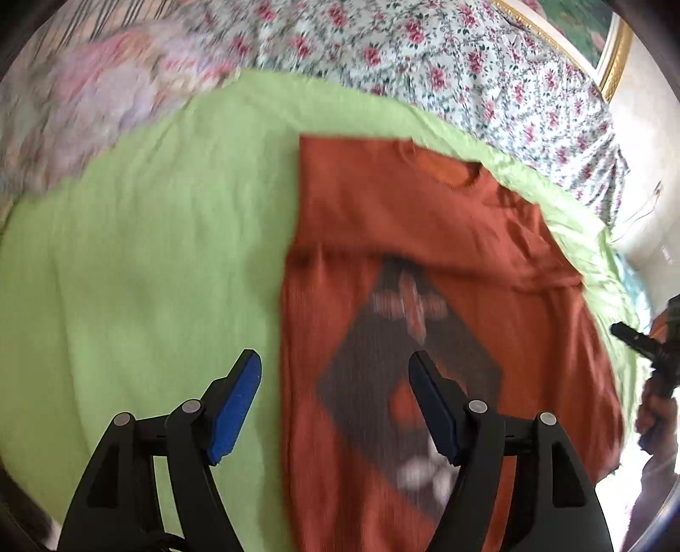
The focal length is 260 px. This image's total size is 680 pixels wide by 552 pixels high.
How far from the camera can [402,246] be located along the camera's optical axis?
8.39 inches

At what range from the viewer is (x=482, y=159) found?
17.34 inches

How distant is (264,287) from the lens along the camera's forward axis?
0.174 m

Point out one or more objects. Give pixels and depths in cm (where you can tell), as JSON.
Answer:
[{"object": "flowered bedspread", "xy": [446, 64]}, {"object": "green sheet", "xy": [140, 255], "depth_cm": 15.7}]

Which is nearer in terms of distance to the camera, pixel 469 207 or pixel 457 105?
pixel 469 207

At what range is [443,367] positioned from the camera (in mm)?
163

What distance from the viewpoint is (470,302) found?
20.7cm

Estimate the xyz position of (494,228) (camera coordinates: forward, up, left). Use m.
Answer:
(0.314, 0.081, -0.225)

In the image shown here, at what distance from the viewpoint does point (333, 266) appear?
0.182 m

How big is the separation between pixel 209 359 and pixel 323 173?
21.1 centimetres

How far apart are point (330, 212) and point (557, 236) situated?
1.587 feet

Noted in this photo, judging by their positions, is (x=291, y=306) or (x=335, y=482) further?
(x=291, y=306)

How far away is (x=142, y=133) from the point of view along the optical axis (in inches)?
10.13

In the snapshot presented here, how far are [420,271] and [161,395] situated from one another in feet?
0.669

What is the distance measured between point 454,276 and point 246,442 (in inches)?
8.21

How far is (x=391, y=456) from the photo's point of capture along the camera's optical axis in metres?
0.122

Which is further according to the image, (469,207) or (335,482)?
(469,207)

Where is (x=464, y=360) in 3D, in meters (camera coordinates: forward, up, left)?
(0.170, -0.055, -0.096)
